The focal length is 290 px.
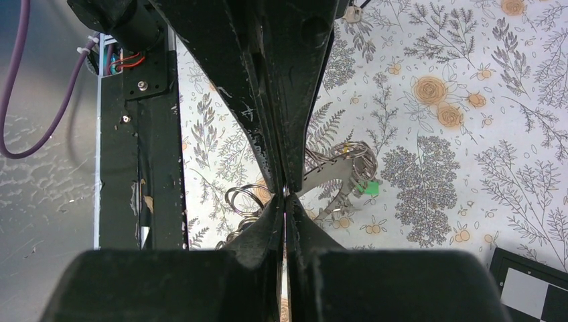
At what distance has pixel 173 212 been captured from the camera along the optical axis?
37.9 cm

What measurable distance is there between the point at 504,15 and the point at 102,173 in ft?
1.91

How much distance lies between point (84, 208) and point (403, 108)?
448 millimetres

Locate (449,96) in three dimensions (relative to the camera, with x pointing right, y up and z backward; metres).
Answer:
(0.204, 0.084, -0.360)

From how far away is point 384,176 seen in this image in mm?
349

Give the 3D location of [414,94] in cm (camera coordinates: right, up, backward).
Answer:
(16.3, 8.9, -36.7)

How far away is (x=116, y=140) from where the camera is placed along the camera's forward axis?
0.41 meters

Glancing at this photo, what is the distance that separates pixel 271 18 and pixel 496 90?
15.11 inches

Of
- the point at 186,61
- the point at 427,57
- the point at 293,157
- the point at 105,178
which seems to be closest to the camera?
the point at 293,157

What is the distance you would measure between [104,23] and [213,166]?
0.716 ft

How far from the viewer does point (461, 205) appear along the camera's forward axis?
1.077 feet

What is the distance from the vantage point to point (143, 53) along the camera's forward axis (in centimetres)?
43.3

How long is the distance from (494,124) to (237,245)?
378mm

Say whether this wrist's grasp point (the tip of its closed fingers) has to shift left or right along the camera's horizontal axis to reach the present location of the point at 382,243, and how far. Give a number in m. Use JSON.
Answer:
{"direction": "right", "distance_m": 0.110}

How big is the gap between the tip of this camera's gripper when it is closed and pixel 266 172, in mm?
28

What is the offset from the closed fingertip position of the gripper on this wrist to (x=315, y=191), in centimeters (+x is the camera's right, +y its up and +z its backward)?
(3.6, -1.5, -20.7)

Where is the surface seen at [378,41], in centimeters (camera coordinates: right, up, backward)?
(12.5, 16.7, -39.2)

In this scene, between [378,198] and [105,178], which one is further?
[105,178]

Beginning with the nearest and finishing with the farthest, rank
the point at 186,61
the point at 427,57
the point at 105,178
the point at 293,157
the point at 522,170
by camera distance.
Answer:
the point at 293,157 < the point at 522,170 < the point at 427,57 < the point at 105,178 < the point at 186,61

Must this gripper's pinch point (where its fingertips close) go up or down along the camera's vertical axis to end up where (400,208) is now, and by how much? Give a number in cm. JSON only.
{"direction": "down", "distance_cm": 3.3}

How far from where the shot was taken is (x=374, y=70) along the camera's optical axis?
38.3cm

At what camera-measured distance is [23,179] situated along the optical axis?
0.42 meters

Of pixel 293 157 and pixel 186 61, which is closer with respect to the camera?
pixel 293 157

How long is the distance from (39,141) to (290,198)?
408 mm

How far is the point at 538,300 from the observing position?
279mm

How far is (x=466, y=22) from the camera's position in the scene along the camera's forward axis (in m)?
0.38

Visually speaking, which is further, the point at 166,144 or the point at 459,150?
the point at 166,144
